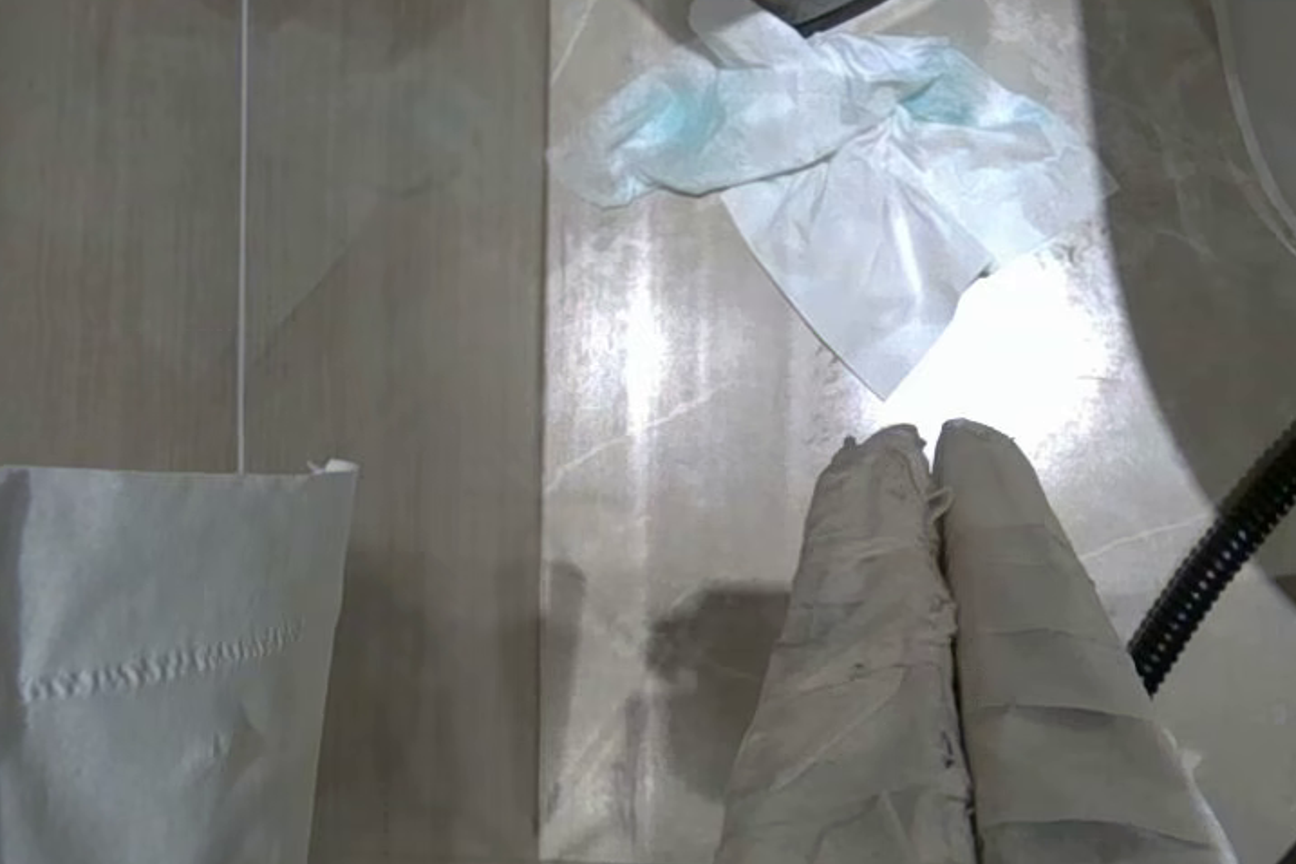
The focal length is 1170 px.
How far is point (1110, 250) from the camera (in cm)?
59.3
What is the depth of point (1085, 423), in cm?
59.6
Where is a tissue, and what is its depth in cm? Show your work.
Location: (897, 176)
Endpoints: (766, 269), (922, 38)
Size in the image = sqrt((922 - 766)^2 + (269 - 38)^2) = 279 px
True size: about 14.0 cm
Distance = focal length * true size / size in the image = 1170 * 14.0 / 279 = 58.7 cm
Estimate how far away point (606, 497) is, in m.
0.608
